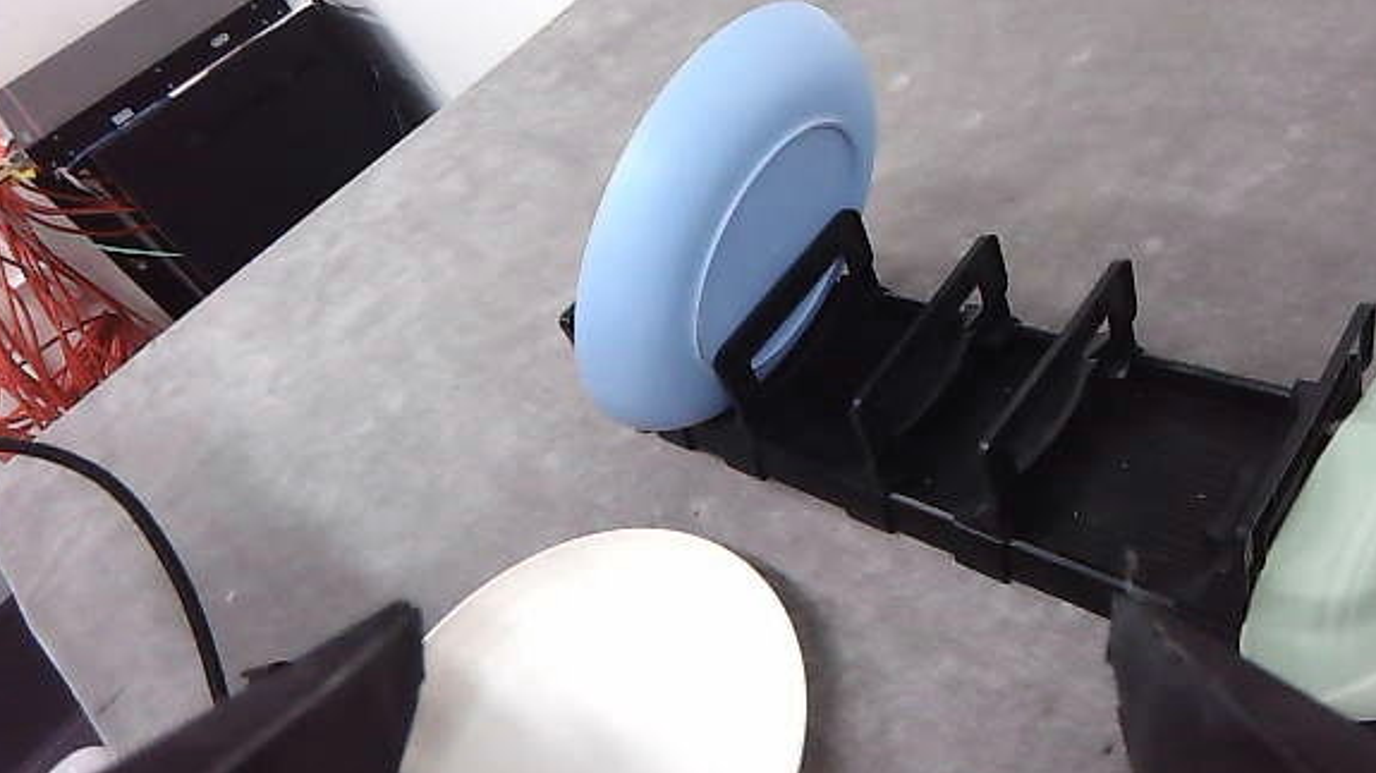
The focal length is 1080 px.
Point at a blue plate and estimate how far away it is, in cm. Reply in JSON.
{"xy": [726, 211], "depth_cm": 42.0}
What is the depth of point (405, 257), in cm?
80.0
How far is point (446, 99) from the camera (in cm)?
178.0
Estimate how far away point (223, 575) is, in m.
0.611
